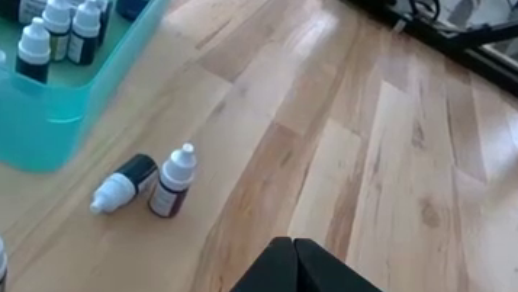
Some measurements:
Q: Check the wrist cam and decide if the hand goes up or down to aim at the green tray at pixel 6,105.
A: Shift up, then it points at the green tray at pixel 6,105.
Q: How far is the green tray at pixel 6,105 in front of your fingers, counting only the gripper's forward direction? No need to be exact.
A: Still 0.14 meters.
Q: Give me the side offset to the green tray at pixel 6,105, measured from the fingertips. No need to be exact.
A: For the green tray at pixel 6,105: 0.14 meters to the left.
